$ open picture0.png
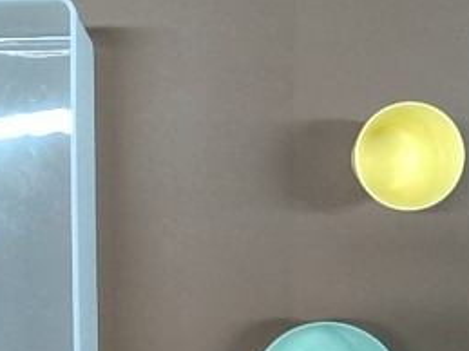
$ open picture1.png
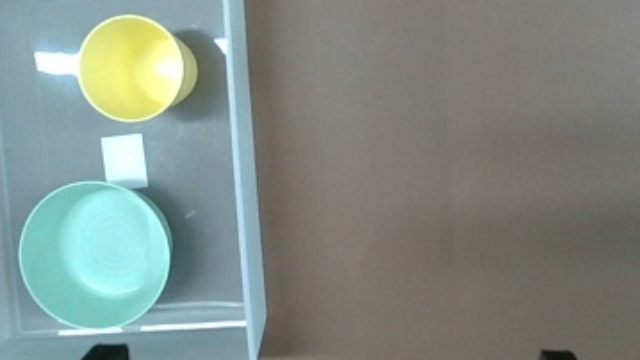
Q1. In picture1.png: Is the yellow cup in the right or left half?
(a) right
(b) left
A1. b

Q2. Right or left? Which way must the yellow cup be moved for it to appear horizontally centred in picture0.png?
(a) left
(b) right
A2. a

